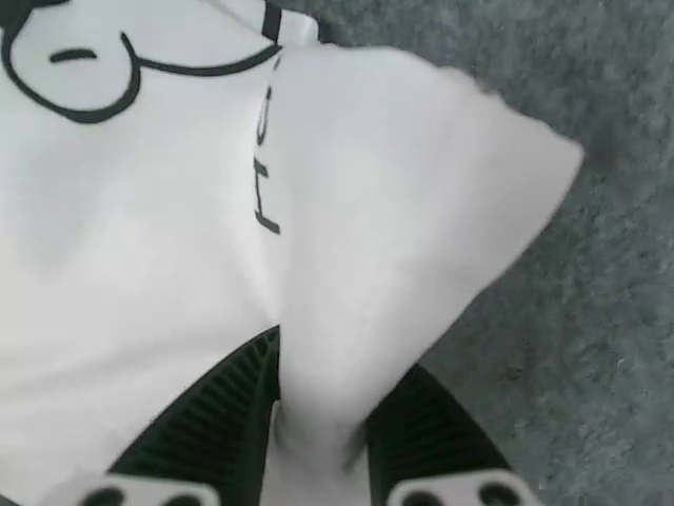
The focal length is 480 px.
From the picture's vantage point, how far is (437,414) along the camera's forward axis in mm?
94

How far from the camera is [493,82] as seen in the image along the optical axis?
170mm

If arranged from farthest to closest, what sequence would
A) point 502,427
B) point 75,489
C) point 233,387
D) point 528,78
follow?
point 502,427, point 528,78, point 233,387, point 75,489

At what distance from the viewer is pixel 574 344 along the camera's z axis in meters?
0.22

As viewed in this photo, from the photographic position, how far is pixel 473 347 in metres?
0.21

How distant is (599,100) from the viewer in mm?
183

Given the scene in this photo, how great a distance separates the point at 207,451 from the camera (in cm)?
8.5

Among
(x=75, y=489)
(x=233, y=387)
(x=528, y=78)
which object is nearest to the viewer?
(x=75, y=489)

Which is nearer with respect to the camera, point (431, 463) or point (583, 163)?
point (431, 463)

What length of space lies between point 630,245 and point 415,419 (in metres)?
0.17

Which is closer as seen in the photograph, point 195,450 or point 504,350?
point 195,450

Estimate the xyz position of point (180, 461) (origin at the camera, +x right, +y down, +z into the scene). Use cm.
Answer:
(-2.6, 3.6, 8.1)

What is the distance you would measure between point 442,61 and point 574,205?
84 mm

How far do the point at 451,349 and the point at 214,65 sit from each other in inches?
5.70

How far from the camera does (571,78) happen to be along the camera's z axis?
177 millimetres

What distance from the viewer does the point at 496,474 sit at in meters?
0.07

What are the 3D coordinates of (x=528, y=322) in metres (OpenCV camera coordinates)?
(0.086, 0.032, 0.212)

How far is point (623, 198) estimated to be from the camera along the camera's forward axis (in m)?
0.20

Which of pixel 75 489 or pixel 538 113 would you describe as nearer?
pixel 75 489

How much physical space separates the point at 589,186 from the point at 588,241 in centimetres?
2.5

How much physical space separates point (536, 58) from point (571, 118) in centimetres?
2.8

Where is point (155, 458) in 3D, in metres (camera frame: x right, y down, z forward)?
(-0.030, 0.035, 0.080)
